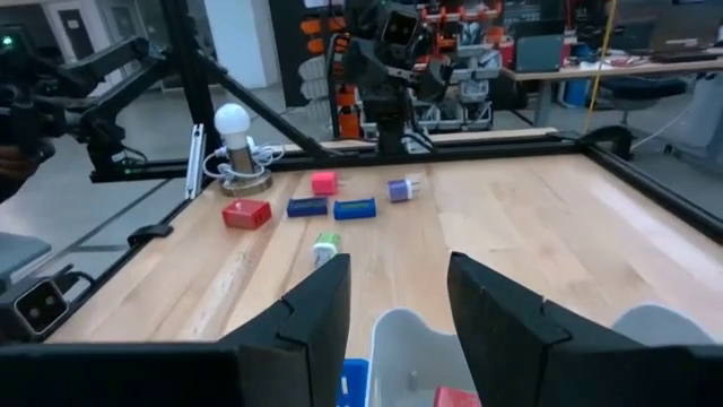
Query: What's the camera depth reading for the red charger block at [246, 214]?
Result: 524 millimetres
Query: Work out how long the red charger block at [246, 214] is.
Result: 69 millimetres
